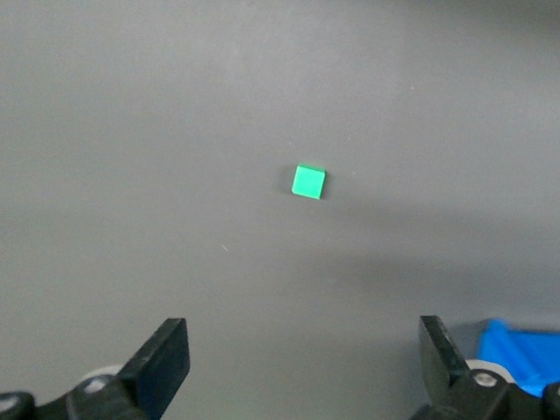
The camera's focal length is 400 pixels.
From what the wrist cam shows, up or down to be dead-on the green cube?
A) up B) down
A
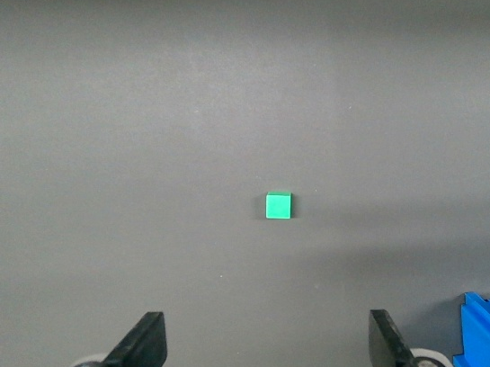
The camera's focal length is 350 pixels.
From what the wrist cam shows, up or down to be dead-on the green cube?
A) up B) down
A
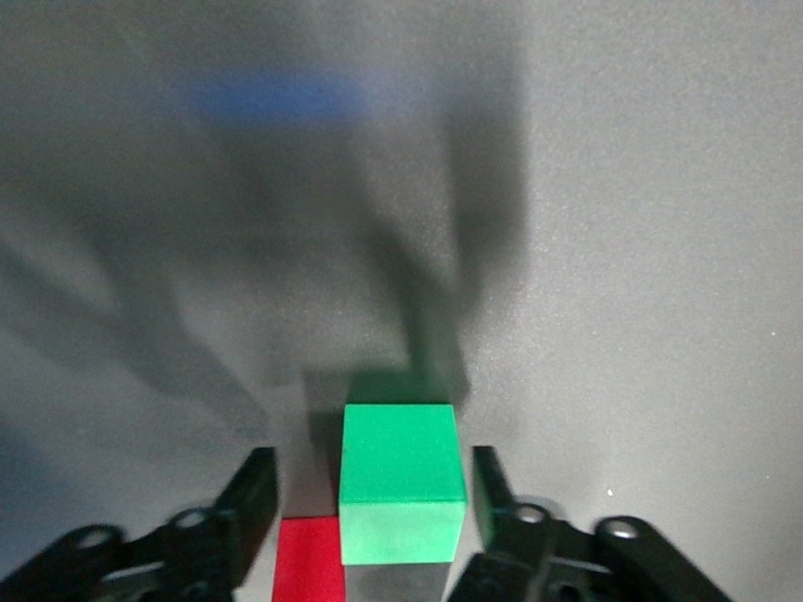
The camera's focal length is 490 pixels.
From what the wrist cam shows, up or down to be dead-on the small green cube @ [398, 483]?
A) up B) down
A
